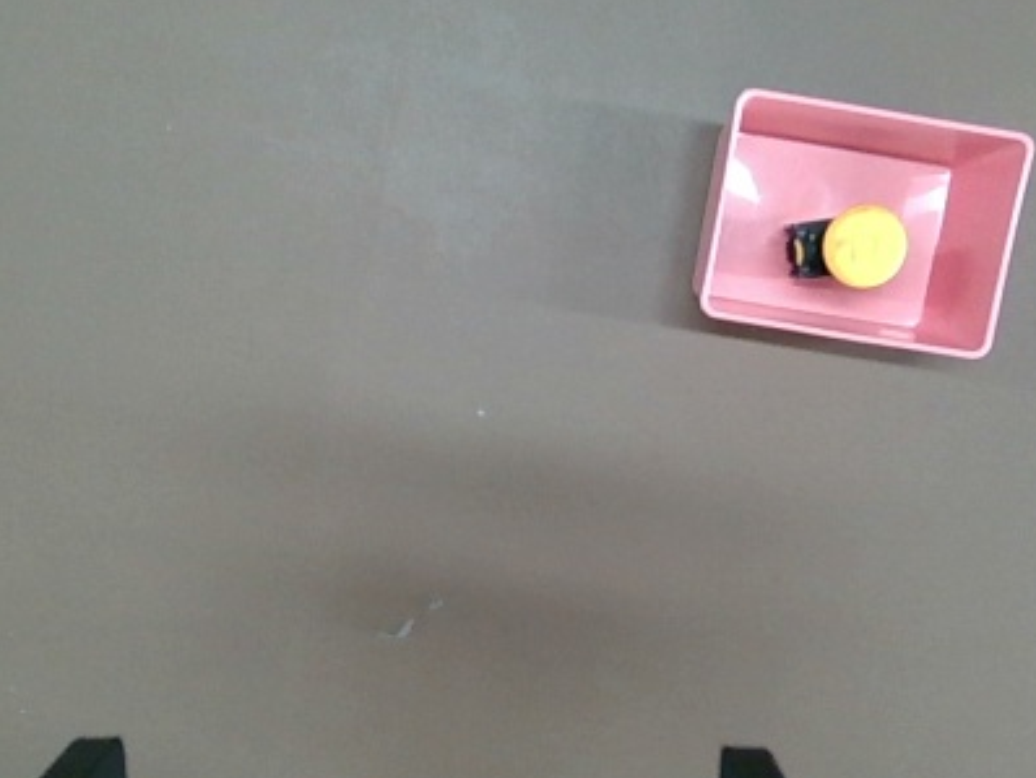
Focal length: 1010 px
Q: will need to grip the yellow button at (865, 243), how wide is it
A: About 0.04 m.
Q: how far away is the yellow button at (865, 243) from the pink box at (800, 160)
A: About 0.10 m.
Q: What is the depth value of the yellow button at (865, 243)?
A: About 0.47 m.
